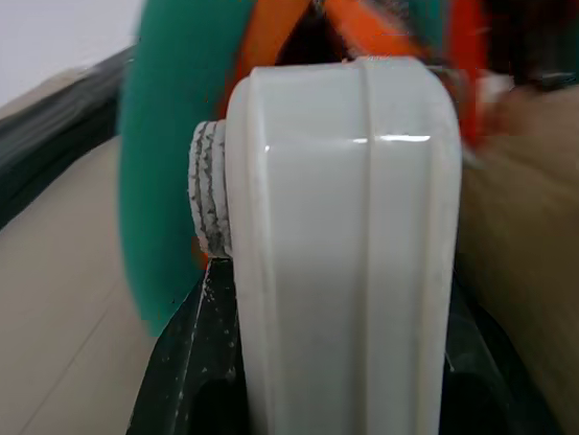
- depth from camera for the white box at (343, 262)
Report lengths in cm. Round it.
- 6 centimeters
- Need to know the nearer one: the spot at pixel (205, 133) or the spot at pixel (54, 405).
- the spot at pixel (205, 133)
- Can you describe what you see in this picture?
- A glossy white object with rounded corners and a ridged round piece on its side is close up in front of me, with blurry green, orange and red shapes behind it.
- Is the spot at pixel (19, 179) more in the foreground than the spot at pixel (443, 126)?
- no
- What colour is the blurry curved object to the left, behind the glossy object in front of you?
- Teal green
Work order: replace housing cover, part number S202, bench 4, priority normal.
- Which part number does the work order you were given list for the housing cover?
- S202
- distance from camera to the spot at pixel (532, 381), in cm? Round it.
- 6 centimeters
